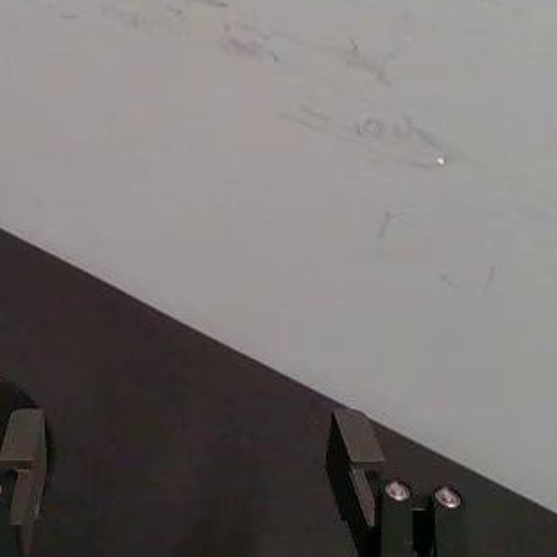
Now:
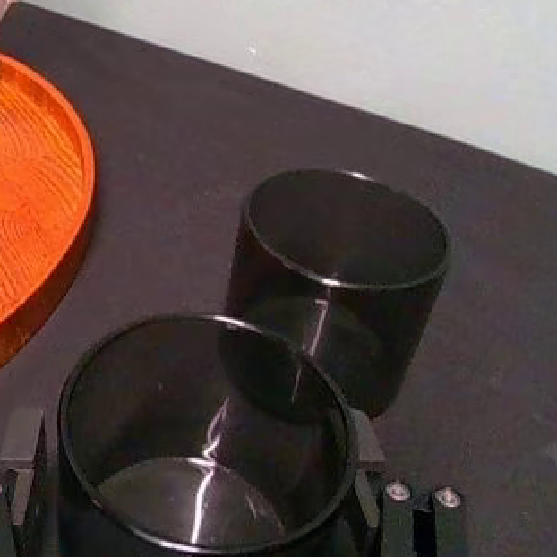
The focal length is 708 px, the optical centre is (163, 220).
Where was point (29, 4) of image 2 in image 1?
out of view
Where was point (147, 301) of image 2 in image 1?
out of view
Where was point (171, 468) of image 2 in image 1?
out of view
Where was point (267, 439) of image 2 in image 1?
out of view
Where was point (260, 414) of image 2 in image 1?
out of view
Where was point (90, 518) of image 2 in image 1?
out of view
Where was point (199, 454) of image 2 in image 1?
out of view
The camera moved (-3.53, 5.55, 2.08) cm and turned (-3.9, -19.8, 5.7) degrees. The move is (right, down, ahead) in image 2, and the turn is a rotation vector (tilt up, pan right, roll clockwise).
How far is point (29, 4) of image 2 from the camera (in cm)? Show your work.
Same point in image 1: out of view, so can't triangulate
Estimated depth ≈ 53.6 cm
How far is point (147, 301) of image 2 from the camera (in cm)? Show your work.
Same point in image 1: out of view, so can't triangulate
Estimated depth ≈ 26.9 cm
